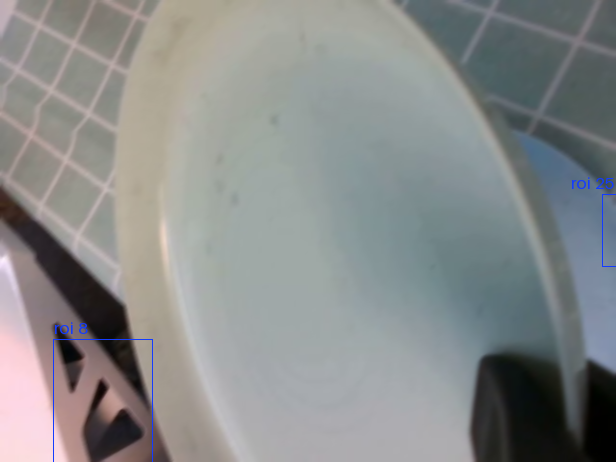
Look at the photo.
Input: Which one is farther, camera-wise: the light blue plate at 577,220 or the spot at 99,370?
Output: The spot at 99,370 is further.
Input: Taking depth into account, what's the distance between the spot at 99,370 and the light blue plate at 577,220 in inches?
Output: Somewhere around 17.9 inches.
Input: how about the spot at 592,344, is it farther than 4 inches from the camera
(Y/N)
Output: Y
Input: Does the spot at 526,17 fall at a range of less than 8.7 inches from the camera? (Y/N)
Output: N
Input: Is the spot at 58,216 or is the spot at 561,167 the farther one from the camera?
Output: The spot at 58,216 sits farther back.
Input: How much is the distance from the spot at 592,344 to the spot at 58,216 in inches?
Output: I get 14.8 inches.
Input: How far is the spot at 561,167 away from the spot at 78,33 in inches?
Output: Close to 14.6 inches.
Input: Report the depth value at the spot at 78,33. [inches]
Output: Approximately 18.1 inches.
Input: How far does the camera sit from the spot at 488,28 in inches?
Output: About 12.4 inches from the camera.
